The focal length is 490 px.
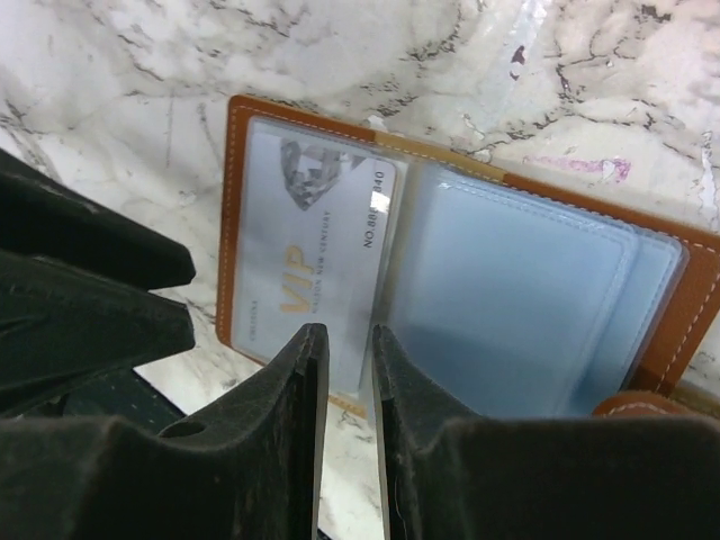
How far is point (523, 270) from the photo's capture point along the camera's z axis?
5.25 inches

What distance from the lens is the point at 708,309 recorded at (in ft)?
0.384

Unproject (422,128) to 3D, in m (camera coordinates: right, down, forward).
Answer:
(0.019, -0.042, 0.146)

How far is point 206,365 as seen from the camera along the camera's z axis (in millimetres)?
232

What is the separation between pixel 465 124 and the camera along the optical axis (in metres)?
0.139

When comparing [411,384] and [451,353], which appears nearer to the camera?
[411,384]

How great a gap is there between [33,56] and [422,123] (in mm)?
205

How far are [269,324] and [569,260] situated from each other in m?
0.112

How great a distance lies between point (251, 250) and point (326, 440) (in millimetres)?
86

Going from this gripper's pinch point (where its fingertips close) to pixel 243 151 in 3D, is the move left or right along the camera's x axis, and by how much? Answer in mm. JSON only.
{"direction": "left", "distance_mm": 39}

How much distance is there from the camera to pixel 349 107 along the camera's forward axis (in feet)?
0.514

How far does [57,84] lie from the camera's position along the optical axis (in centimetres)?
23.1

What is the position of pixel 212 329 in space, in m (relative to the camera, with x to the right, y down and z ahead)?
(-0.067, 0.027, 0.223)

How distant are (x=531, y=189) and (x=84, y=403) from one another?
0.295 metres

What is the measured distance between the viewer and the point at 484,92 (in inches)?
5.29

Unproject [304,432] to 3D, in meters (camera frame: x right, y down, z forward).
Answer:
(-0.011, 0.033, 0.098)

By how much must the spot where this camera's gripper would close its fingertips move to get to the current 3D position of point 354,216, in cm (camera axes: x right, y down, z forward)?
(0.2, -3.7, 0.9)

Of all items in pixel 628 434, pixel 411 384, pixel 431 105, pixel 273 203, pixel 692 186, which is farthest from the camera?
pixel 273 203

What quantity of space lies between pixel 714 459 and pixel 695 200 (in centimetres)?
10.7

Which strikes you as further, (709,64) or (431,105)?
(431,105)

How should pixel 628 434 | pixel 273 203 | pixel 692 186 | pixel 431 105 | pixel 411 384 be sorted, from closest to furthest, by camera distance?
pixel 628 434 < pixel 411 384 < pixel 692 186 < pixel 431 105 < pixel 273 203

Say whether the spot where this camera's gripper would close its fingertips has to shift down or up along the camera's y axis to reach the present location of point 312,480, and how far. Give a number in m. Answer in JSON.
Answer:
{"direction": "down", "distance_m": 0.027}

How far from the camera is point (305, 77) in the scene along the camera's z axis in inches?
6.37

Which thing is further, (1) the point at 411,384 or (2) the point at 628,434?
(1) the point at 411,384

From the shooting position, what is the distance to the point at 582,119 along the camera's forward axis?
124 mm

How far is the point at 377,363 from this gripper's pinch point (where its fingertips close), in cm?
3.8
